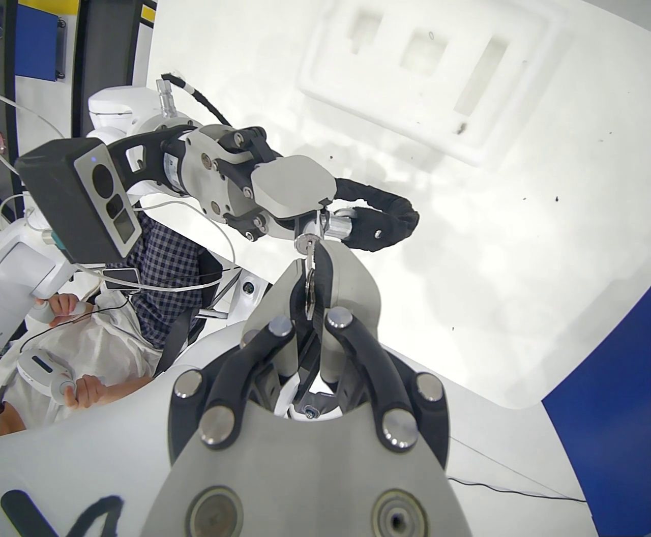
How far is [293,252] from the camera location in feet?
1.661

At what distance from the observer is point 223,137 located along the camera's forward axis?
163mm

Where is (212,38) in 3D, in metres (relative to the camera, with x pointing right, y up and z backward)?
(-0.199, 0.414, -0.428)

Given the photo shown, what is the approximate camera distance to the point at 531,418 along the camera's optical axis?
39.98 inches

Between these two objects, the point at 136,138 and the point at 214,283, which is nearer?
the point at 136,138

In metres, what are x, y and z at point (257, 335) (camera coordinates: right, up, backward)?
(-0.021, -0.026, -0.081)

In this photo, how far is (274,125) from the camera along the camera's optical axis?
44.1 centimetres

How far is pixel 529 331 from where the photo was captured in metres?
0.389

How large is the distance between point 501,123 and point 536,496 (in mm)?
1889

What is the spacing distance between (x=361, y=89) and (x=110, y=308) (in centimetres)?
90.7

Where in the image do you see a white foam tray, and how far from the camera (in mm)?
[317, 76], 362 mm

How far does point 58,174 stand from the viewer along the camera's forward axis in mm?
111

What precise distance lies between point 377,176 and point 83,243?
0.385 metres

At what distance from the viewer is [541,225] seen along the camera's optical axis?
0.344 metres

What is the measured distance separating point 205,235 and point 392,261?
0.430 meters

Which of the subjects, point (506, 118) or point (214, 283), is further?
point (214, 283)

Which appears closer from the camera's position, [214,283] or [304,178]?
[304,178]

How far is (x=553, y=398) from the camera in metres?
0.429
